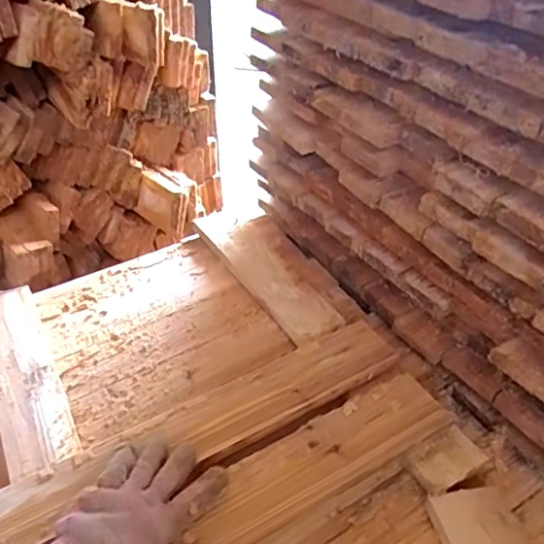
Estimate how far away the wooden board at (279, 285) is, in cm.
78.9
